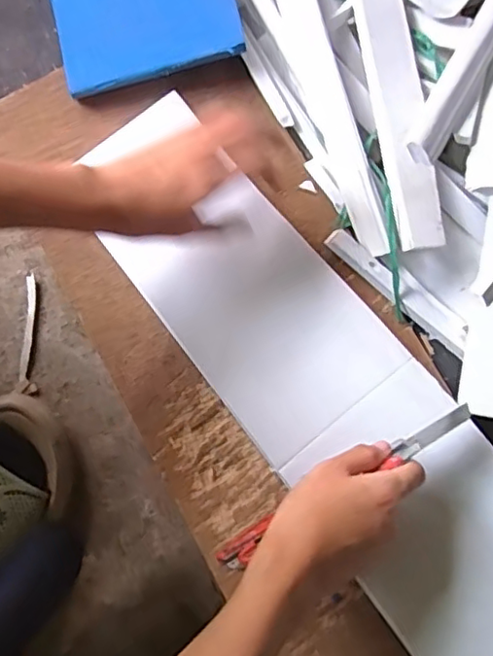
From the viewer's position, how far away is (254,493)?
46.7cm

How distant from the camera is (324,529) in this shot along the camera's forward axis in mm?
365

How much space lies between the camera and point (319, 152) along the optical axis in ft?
1.59

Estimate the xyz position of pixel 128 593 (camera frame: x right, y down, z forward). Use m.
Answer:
(-0.102, 0.224, 0.525)

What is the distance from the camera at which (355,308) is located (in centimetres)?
46.7

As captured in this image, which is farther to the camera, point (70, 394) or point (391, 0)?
point (70, 394)

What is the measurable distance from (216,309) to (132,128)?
16.5cm

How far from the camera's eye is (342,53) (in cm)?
46.5

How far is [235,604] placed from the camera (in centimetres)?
34.3

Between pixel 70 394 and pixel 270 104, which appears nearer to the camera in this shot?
pixel 270 104

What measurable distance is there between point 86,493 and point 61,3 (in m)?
0.43

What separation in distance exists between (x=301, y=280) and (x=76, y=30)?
0.29 metres

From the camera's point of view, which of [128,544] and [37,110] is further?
[128,544]

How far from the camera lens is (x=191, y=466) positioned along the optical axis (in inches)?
18.31

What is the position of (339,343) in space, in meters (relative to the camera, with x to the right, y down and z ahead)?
(0.071, 0.010, 0.468)

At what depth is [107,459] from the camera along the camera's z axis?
530mm

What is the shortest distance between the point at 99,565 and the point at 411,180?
0.41 meters

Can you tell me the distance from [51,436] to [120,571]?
131 millimetres

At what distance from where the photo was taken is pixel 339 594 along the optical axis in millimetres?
468

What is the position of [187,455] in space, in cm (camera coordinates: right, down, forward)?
(-4.7, 9.6, 46.6)

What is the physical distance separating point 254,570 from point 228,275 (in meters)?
0.21
